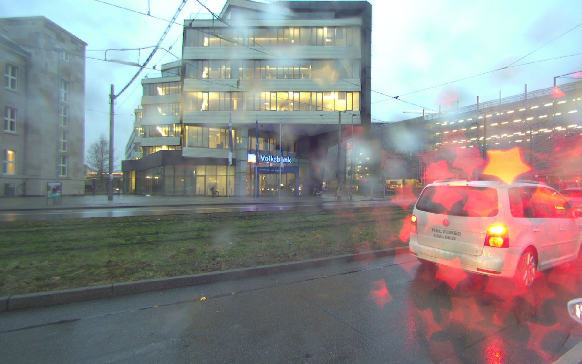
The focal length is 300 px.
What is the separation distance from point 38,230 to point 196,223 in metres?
4.28

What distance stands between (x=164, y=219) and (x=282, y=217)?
4794 mm

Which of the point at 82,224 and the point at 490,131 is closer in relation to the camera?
the point at 82,224

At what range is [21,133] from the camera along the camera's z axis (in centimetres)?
2637

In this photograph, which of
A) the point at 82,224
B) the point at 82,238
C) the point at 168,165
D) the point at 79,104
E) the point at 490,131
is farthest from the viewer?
the point at 490,131

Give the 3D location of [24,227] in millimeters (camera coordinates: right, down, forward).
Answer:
(-8073, 1251, 8957)

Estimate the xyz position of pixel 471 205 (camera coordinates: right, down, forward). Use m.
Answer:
(2.72, 0.31, 4.56)

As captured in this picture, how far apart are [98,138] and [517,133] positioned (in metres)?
100

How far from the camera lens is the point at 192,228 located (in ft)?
29.9

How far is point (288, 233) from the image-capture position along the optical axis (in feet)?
27.0

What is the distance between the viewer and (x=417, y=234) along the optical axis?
17.0 ft

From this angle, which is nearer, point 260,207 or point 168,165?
point 260,207

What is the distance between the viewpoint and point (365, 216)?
12.9 metres

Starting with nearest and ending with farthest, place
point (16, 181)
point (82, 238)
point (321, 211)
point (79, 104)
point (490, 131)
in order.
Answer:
point (82, 238) → point (321, 211) → point (16, 181) → point (79, 104) → point (490, 131)

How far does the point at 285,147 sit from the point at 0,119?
93.5 feet

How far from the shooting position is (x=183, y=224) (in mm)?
10337

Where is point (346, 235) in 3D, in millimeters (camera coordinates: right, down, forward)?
(1411, 1313, 7960)

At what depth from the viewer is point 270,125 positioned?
37085 mm

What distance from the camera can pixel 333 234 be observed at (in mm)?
7936

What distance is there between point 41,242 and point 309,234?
20.6 feet

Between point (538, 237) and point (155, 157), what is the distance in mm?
41600

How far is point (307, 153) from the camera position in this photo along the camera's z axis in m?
43.9

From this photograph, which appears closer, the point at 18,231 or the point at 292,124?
the point at 18,231
